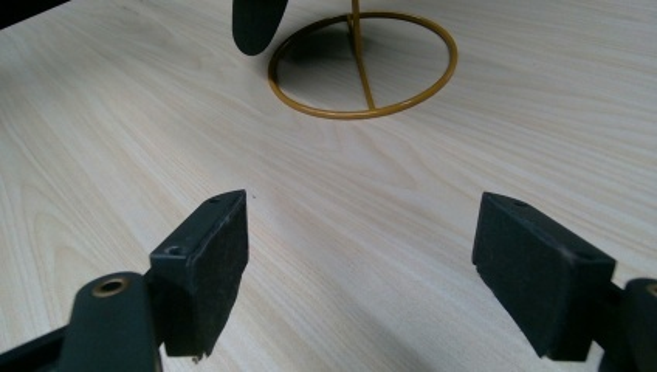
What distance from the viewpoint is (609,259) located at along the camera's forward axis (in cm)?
6.4

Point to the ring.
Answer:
(364, 65)

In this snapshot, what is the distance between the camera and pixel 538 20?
288 millimetres

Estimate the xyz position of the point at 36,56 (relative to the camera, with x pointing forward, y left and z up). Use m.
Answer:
(0.393, 0.342, 0.151)

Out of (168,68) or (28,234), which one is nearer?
(28,234)

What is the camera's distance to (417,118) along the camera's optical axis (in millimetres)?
234

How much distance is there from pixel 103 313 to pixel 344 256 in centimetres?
13.2

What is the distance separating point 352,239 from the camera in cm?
18.3

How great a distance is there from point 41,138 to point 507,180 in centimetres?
36.3

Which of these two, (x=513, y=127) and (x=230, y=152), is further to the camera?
(x=230, y=152)

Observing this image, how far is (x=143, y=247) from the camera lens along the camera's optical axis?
0.653ft

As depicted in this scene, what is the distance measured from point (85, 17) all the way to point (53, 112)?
22.0 cm

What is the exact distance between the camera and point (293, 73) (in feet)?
0.956

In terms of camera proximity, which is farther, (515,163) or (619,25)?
(619,25)

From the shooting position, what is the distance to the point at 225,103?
0.279m

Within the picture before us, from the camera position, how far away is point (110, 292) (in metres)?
0.060

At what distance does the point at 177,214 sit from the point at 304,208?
0.268ft

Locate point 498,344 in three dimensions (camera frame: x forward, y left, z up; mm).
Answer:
(141, -72, -67)
